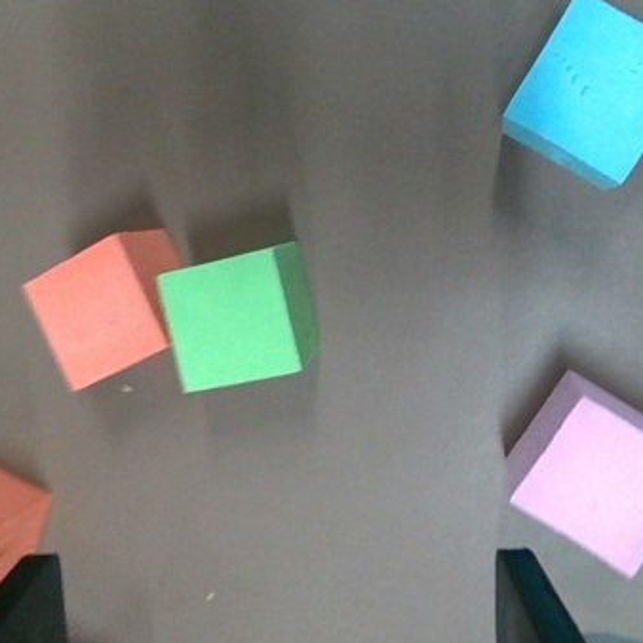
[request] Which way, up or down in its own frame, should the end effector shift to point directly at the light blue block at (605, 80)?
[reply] Shift up.
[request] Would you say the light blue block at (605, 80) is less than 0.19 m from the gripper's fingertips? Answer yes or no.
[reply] No.
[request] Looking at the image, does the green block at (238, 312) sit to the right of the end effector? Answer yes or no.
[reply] No.
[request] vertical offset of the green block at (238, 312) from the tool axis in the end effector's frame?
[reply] That's 0.028 m up, gripper frame.
